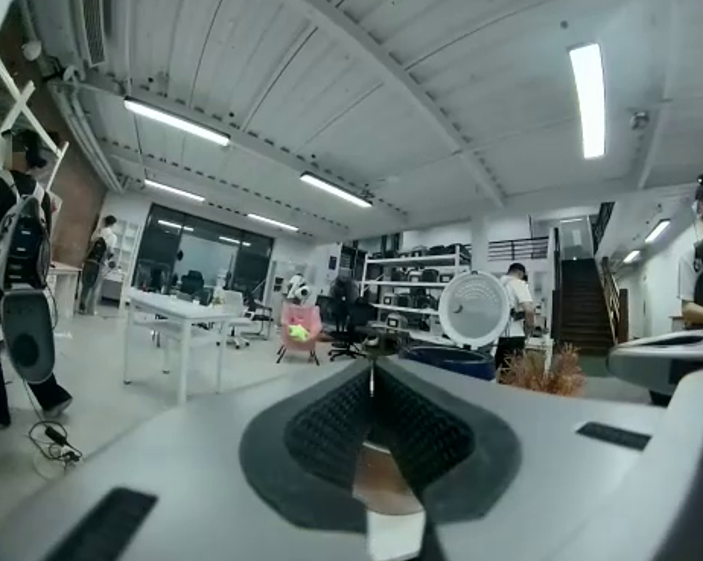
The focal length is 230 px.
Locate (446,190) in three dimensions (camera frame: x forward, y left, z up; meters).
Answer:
(3.229, -1.495, 1.393)

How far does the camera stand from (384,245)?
648.7 cm

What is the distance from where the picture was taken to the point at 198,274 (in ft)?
13.944

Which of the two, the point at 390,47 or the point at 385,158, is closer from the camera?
the point at 390,47

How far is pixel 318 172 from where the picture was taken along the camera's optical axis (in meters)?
3.122

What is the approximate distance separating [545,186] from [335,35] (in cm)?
330.3

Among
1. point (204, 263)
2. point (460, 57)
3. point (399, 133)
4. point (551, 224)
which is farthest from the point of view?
point (551, 224)

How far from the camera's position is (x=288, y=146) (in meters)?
2.630

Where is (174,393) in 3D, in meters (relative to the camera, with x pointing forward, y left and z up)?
(1.724, 1.575, -1.044)

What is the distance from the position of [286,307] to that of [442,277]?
99.27 inches

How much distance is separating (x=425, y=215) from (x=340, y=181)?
1793 mm

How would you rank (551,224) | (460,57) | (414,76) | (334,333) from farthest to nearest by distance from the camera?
(551,224)
(334,333)
(414,76)
(460,57)

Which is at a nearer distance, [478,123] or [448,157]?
[478,123]

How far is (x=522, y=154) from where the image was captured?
1.992 meters

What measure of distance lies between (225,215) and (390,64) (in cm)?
490.9

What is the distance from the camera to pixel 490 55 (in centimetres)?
101.2

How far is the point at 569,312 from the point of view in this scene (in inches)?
205.19

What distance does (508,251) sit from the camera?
7248 millimetres

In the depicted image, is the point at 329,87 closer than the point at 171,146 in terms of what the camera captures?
Yes

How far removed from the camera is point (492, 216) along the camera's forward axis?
323.2 cm

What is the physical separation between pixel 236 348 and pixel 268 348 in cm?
55.8

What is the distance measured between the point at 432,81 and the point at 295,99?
4.321 ft

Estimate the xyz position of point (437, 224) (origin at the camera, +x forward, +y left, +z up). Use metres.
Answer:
(4.083, -1.640, 1.056)
